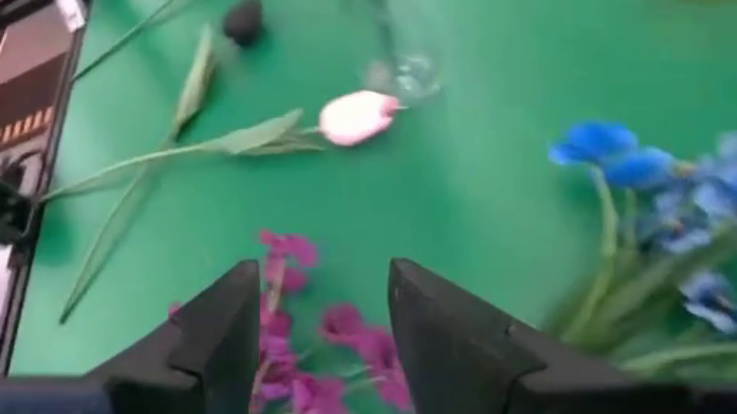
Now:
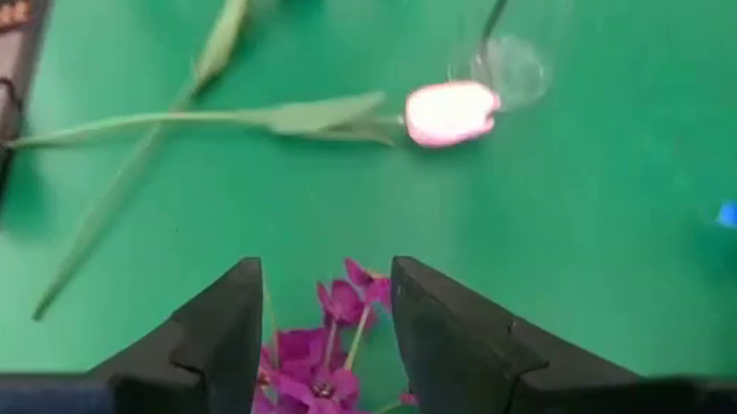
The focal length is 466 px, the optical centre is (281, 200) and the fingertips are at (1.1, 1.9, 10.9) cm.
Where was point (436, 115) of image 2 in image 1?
[344, 121]
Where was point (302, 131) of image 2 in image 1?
[250, 150]
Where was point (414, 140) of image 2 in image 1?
[333, 142]
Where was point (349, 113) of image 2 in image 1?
[280, 129]
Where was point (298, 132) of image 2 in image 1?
[248, 151]
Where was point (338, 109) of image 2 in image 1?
[270, 129]
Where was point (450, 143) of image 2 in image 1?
[360, 139]
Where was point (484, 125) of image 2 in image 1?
[384, 121]
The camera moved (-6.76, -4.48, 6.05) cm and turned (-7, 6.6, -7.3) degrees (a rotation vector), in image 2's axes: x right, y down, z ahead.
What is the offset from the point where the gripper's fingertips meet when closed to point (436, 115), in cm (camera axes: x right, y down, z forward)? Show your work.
In image 1: (344, 121)
Lens distortion: small
With the camera's turn undone = (344, 121) rotated by (7, -6.6, 7.3) degrees = (304, 68)
Disparity in x = 304 - 436 = -132 px
Pixels from centre = 304 - 281 = 23 px
Depth = (focal length × move right - pixels from centre × move ahead) / disparity = (466 × (-6.76) - 23 × 6.05) / (-132) = (-3150.16 - 139.15) / (-132) = -3289.31 / (-132) = 24.9 cm
Right of the camera = (x - centre x) × depth / focal length = (436 - 281) × 24.9 / 466 = 8.3 cm
Down from the camera = (y - centre y) × depth / focal length = (115 - 200) × 24.9 / 466 = -4.5 cm
From the fingertips = (right, down, depth) - fingertips = (8.3, -4.5, 24.9) - (1.1, 1.9, 10.9) = (7.2, -6.4, 14.0) cm
Would closing now pinch that exact spot? no
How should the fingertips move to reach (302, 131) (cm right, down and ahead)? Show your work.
In image 1: (250, 150)
Lens distortion: small
With the camera's turn undone = (250, 150) rotated by (7, -6.6, 7.3) degrees = (205, 83)
Disparity in x = 205 - 302 = -97 px
Pixels from centre = 205 - 281 = -76 px
Depth = (focal length × move right - pixels from centre × move ahead) / disparity = (466 × (-6.76) - (-76) × 6.05) / (-97) = (-3150.16 - (-459.8)) / (-97) = -2690.36 / (-97) = 27.7 cm
Right of the camera = (x - centre x) × depth / focal length = (302 - 281) × 27.7 / 466 = 1.2 cm
Down from the camera = (y - centre y) × depth / focal length = (131 - 200) × 27.7 / 466 = -4.1 cm
From the fingertips = (right, down, depth) - fingertips = (1.2, -4.1, 27.7) - (1.1, 1.9, 10.9) = (0.1, -6.0, 16.8) cm
Would closing now pinch that exact spot? no
